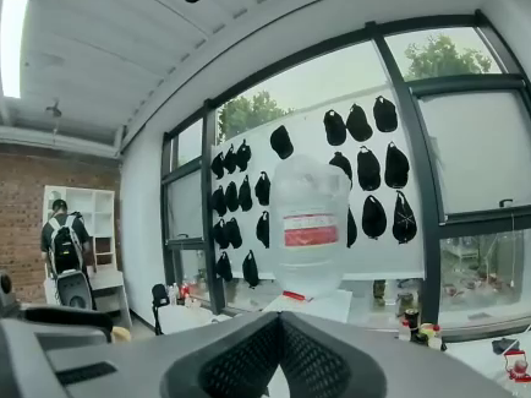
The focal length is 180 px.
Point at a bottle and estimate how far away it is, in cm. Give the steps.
Location: (308, 195)
Edges: (304, 295), (312, 159)
Size in pixels = sqrt((312 - 304)**2 + (295 - 159)**2) = 136 px
Real size ~ 45.1 cm
Depth = focal length * real size / size in pixels = 180 * 45.1 / 136 = 59.7 cm
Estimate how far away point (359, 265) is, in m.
1.08
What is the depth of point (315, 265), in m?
0.58
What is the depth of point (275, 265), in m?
0.66
